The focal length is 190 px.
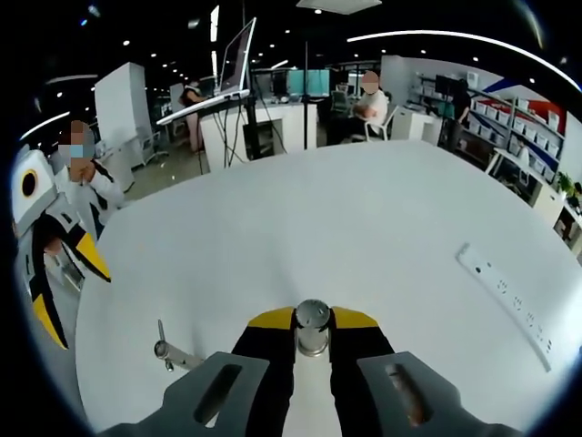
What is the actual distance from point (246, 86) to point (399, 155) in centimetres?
48.3

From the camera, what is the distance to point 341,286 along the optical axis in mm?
185

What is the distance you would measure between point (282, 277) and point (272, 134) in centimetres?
229.7

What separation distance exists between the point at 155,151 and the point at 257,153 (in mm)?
3991

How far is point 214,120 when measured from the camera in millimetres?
1443

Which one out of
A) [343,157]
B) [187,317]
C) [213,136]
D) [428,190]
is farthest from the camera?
[213,136]

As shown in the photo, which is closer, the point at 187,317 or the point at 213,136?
the point at 187,317

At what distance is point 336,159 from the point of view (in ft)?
1.462

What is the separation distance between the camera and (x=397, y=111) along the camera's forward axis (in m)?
2.557

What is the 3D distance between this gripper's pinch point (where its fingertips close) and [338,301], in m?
0.056

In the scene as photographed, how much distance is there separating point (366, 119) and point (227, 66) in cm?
185.0

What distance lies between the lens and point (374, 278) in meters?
0.190

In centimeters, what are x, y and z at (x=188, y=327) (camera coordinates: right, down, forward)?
(-11.1, 10.1, 14.3)

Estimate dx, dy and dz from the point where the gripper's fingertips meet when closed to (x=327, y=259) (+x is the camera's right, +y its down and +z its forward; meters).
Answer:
(0.023, -0.021, 0.088)

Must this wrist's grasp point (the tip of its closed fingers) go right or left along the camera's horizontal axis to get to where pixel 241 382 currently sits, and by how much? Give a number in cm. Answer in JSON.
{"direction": "left", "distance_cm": 2.5}

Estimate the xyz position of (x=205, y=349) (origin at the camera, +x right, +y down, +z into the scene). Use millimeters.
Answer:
(-87, 113, 129)

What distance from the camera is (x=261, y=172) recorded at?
394 mm

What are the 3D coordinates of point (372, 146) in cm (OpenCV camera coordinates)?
(21.8, -24.2, 55.1)

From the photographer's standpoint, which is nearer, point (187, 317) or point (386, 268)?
point (187, 317)

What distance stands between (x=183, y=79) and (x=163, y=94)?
582 mm

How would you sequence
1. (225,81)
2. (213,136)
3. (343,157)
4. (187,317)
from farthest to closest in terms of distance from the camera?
(213,136) → (225,81) → (343,157) → (187,317)

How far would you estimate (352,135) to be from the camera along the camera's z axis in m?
2.086

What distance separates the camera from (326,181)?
0.354 metres

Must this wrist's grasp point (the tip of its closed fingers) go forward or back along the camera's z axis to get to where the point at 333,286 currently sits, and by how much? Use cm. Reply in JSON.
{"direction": "forward", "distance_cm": 6.0}

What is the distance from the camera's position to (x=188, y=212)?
29.0cm

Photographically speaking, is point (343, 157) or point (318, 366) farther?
point (343, 157)

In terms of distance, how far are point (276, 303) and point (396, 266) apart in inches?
5.45
